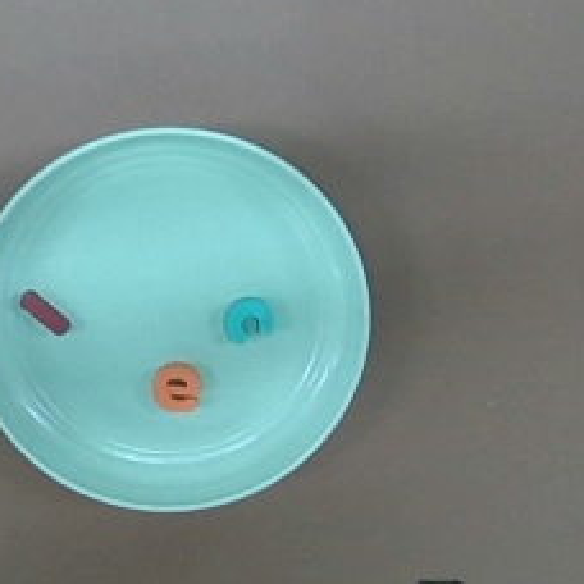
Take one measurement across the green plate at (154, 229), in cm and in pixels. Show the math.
Actual size ≈ 19.5 cm
Edge pixels: (167, 129), (167, 511)
Size in the image = 511 − 129 = 382 px
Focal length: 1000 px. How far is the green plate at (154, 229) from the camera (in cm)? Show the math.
Distance = focal length × actual size / size in the image = 1000 × 19.5 / 382 = 51.0 cm
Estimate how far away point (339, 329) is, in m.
0.50
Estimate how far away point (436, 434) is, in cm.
53.3
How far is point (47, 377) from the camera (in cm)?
50.9
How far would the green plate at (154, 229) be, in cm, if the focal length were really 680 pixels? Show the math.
Distance = focal length × actual size / size in the image = 680 × 19.5 / 382 = 34.7 cm
